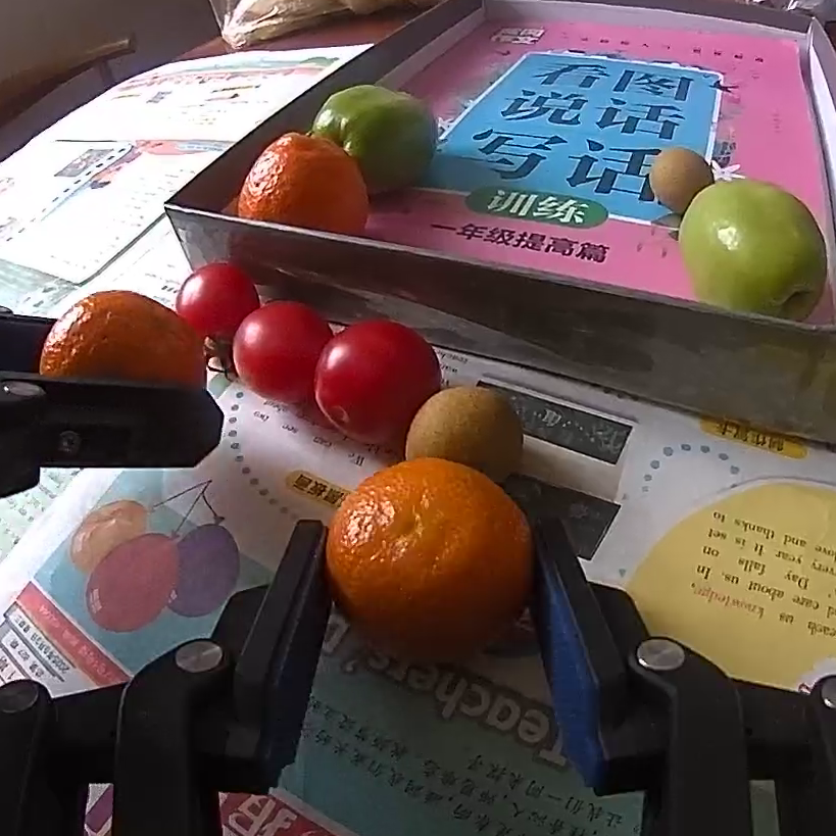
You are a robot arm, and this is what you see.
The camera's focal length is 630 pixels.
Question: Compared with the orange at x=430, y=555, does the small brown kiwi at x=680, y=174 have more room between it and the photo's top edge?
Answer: No

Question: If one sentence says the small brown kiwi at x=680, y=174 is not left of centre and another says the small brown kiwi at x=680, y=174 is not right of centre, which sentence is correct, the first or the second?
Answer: The first

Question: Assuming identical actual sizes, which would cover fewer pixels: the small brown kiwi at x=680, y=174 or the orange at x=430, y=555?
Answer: The small brown kiwi

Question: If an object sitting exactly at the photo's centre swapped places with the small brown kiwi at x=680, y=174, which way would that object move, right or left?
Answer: Right

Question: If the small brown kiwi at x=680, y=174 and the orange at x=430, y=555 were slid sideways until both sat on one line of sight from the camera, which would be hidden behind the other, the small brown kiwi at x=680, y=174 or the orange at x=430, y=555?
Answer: The small brown kiwi

